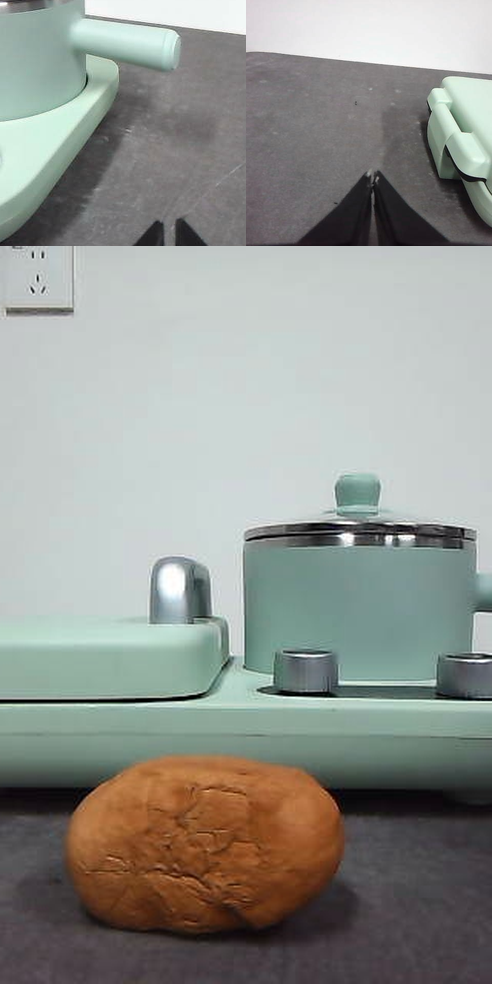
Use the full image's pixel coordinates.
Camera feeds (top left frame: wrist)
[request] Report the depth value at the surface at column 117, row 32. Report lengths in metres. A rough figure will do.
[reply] Approximately 0.30 metres
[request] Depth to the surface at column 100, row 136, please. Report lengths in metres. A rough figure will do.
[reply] Approximately 0.39 metres
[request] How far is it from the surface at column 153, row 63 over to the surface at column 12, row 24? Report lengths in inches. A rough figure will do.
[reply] Approximately 4 inches
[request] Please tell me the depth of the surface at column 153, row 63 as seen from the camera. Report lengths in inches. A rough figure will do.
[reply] Approximately 11 inches
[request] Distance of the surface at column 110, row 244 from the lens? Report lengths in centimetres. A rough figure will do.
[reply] Approximately 27 centimetres
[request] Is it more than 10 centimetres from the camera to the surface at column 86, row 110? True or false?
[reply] True
